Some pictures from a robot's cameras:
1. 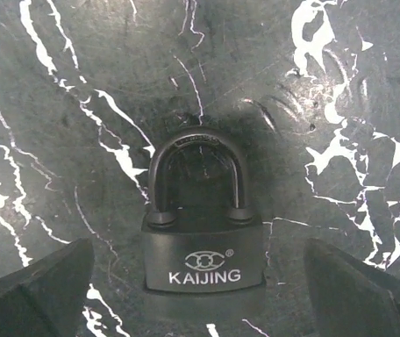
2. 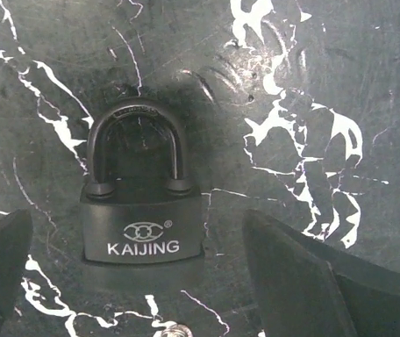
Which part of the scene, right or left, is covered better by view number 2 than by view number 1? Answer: right
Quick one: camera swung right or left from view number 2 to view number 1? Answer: left
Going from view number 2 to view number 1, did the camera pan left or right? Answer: left
